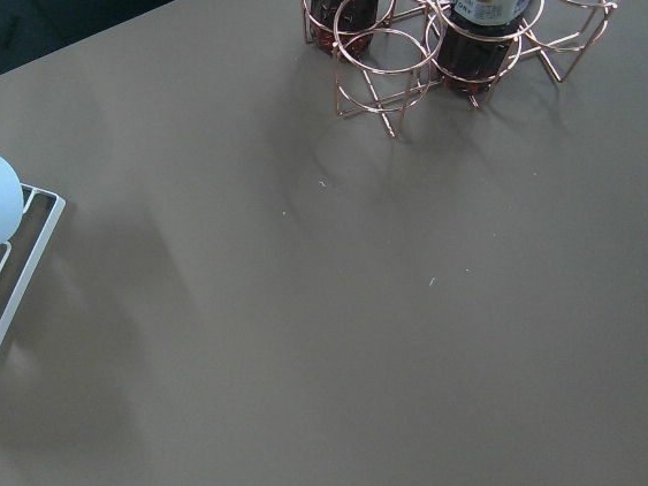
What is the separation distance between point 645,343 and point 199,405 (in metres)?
0.382

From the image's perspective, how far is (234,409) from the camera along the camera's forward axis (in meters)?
0.450

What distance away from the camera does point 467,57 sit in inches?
18.61

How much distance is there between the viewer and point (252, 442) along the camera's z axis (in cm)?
44.2

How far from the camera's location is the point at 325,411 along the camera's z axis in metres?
0.448

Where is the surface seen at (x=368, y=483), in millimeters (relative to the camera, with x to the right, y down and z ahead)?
(36, 192, 432)

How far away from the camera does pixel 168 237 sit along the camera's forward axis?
0.493m

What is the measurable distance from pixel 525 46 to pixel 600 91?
0.282 feet

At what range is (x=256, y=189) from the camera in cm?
50.5

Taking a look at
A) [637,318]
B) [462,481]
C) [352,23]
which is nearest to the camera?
[462,481]

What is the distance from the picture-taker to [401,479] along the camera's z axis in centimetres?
43.3

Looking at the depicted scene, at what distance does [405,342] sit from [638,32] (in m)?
0.402

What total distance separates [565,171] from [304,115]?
255 mm

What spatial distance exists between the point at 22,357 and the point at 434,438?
359mm

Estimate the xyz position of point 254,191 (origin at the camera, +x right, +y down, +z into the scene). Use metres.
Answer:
(-0.065, -0.048, 0.505)

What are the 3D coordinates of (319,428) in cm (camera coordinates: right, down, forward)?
(-0.4, 15.3, 44.5)

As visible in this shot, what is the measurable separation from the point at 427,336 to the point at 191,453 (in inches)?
8.62

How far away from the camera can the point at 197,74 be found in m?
0.542

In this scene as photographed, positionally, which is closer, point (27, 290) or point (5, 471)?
point (5, 471)

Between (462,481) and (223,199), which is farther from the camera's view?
(223,199)

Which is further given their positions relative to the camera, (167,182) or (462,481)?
(167,182)

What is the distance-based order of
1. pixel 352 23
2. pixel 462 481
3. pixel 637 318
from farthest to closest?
pixel 352 23
pixel 637 318
pixel 462 481

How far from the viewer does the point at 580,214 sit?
0.493m
